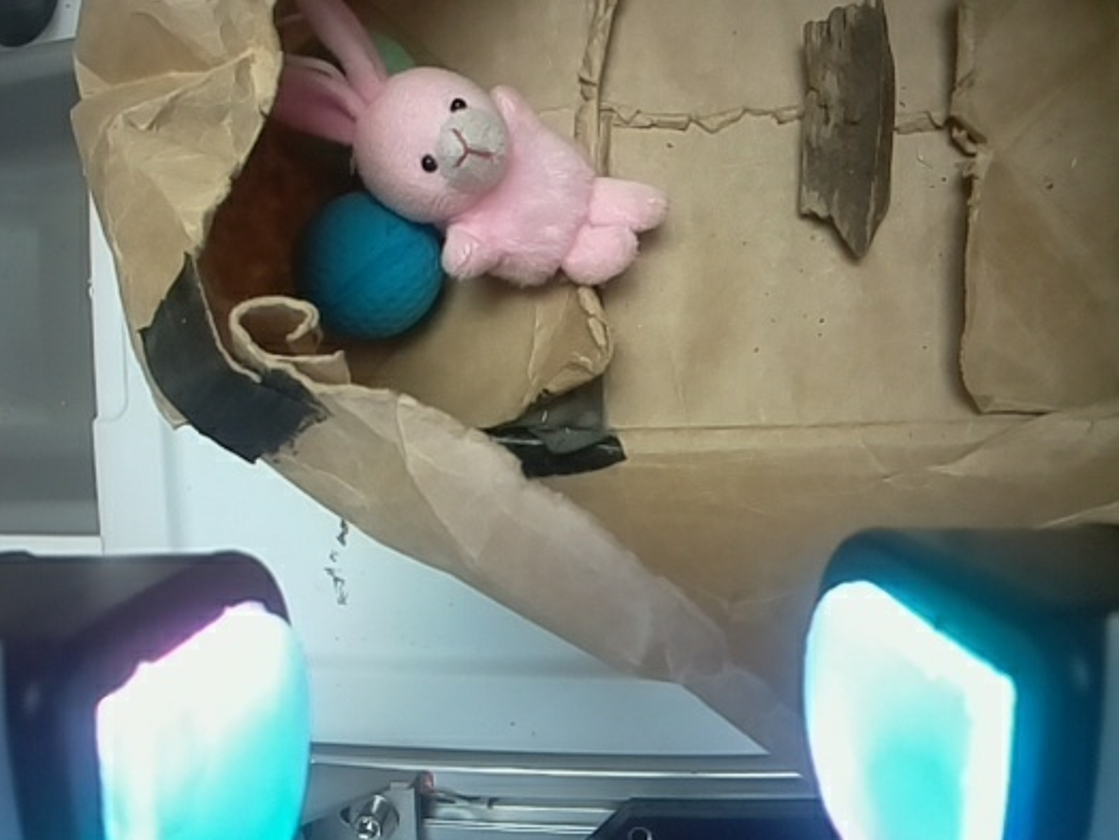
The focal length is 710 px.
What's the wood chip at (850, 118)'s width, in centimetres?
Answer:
2.4
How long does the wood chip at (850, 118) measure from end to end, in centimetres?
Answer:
6.5
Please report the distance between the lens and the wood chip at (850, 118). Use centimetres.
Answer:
18.9
